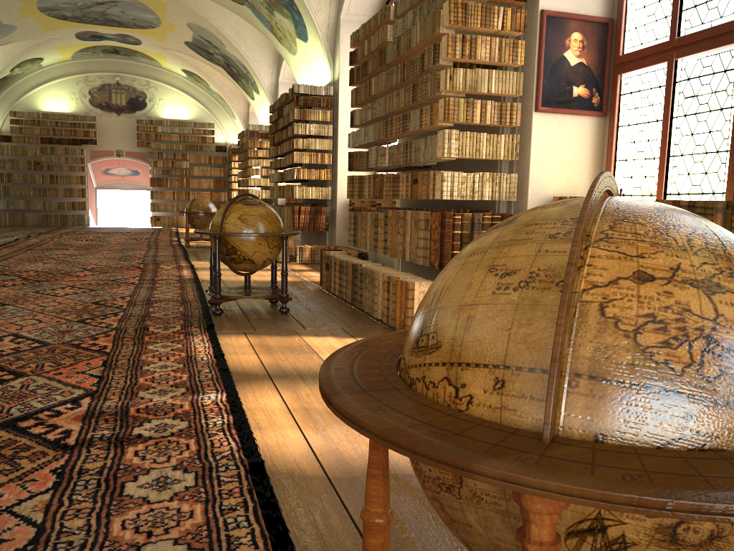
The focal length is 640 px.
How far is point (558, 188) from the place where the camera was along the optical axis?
6.75 meters

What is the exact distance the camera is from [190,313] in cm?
742

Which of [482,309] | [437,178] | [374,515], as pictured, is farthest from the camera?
[437,178]

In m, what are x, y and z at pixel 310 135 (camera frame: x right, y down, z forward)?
(-1.23, -3.33, 13.86)

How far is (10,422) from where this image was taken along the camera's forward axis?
12.3ft

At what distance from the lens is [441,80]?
6325 millimetres

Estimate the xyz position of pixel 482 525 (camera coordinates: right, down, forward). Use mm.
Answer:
(221, 452, 1211)

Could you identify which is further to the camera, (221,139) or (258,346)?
(221,139)

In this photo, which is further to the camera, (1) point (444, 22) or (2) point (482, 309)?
(1) point (444, 22)

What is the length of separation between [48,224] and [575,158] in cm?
2608

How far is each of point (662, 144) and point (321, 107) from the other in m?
10.2

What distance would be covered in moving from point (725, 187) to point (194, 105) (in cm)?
2781

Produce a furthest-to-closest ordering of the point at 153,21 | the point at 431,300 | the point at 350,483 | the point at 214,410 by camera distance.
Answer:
the point at 153,21, the point at 214,410, the point at 350,483, the point at 431,300

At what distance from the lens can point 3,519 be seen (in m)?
2.64

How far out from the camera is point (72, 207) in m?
28.0

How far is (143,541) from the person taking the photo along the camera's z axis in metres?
2.50

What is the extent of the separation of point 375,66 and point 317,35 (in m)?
6.19

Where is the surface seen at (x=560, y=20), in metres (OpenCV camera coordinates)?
(1.98, -2.73, 6.48)

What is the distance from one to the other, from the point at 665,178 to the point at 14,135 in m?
28.0

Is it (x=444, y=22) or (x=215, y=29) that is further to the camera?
(x=215, y=29)

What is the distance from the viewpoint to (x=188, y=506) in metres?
2.78

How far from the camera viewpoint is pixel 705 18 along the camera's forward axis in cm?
553

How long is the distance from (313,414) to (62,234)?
2025cm
